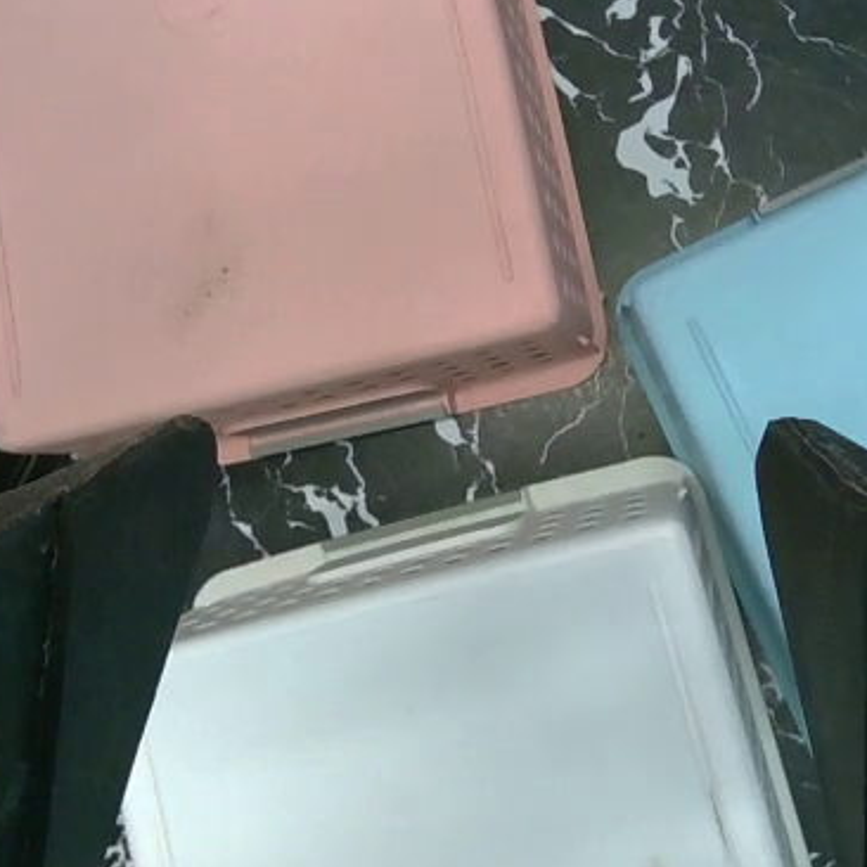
Is the large container @ (498, 695) inside 60 mm of the manipulator's finger tips? Return JSON. Answer: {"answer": false}
Is the pink basket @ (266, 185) sitting left or right of the fingertips? Return JSON. Answer: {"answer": "left"}
Along the tool's pointing axis, how far past the tip is the pink basket? Report lengths in millimeters. Return JSON. Answer: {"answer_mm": 141}
